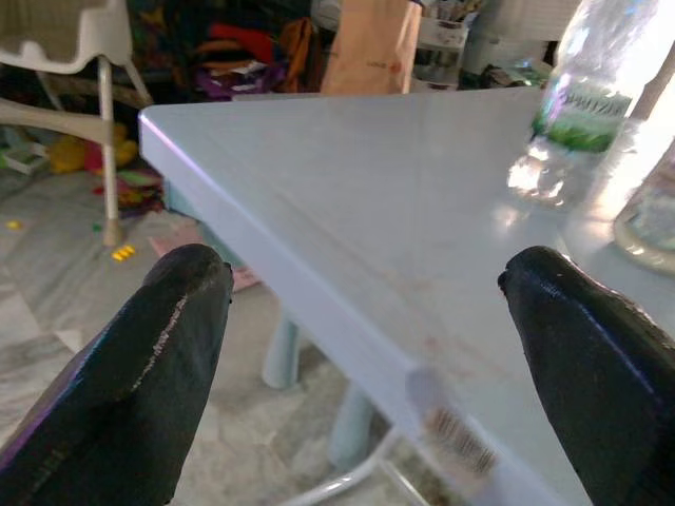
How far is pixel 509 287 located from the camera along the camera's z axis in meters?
0.10

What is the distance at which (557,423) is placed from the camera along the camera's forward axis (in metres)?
0.08

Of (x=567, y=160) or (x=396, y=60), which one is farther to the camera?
(x=396, y=60)

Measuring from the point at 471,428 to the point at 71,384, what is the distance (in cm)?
15.2

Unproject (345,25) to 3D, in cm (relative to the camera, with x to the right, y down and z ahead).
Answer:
(1.8, -63.0, 119.0)

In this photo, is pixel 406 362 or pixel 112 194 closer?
pixel 406 362

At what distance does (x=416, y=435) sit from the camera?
0.617ft

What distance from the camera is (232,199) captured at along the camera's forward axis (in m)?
0.29

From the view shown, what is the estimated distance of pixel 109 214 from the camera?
4.441ft

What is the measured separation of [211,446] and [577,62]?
3.045ft

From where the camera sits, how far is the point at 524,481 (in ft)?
0.51

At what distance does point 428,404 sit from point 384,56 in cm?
119.6

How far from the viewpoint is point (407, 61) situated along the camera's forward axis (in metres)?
1.24

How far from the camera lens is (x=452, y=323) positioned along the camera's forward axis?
216 millimetres

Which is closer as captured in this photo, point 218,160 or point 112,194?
point 218,160

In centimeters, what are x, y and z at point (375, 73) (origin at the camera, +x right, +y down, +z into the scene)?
(10.8, -51.4, 123.2)

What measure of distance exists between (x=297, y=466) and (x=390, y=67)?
1.05 meters
